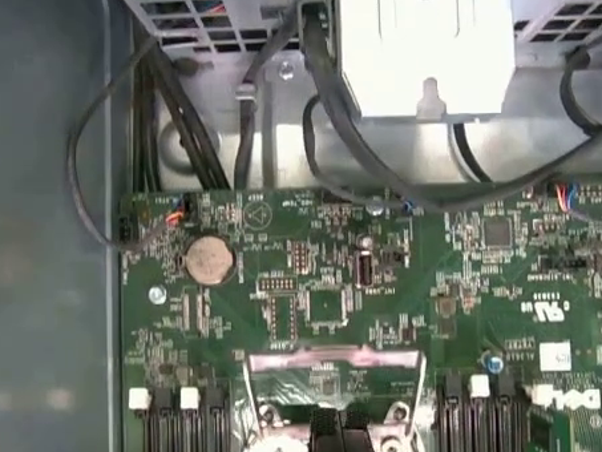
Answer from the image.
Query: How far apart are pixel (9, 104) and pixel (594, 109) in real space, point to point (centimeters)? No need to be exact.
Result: Straight-line distance, pixel (9, 104) to pixel (594, 109): 24 centimeters.
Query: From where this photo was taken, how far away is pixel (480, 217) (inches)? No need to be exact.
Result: Relative to the camera, pixel (480, 217) sits at a depth of 9 inches.
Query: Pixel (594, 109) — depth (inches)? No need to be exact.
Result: The distance from the camera to pixel (594, 109) is 9 inches.
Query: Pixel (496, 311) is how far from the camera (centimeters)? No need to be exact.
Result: From the lens, pixel (496, 311) is about 22 centimeters away.
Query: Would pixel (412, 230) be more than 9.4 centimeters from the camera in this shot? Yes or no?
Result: yes
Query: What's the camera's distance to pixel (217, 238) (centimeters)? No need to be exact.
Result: From where the picture was taken, pixel (217, 238) is about 22 centimeters away.
